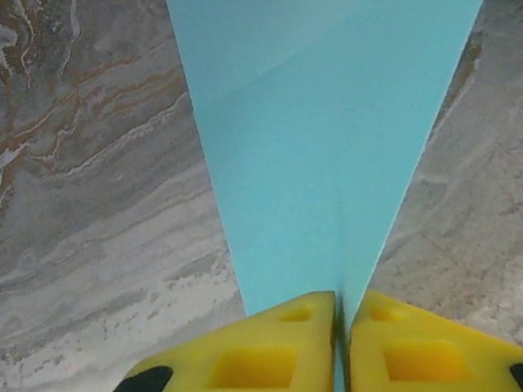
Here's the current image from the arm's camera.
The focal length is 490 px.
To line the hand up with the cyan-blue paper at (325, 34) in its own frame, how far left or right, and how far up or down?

0.1 inches left, 1.7 inches up

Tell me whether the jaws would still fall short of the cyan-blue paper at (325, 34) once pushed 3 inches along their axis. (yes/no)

no

